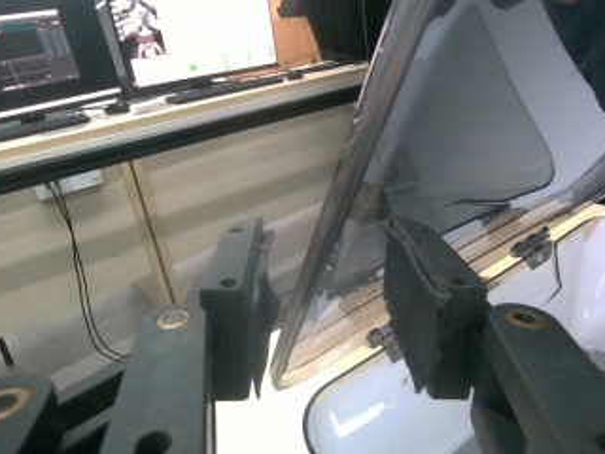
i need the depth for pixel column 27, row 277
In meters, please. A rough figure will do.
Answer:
Its depth is about 1.11 m.
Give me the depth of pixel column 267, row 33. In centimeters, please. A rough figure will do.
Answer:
The depth is 163 cm.
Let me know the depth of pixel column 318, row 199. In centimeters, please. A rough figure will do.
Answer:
169 cm from the camera.
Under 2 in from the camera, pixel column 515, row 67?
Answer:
no
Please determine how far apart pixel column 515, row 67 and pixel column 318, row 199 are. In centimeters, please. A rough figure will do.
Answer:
It comes to 157 cm.
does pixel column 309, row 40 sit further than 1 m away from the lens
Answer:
yes
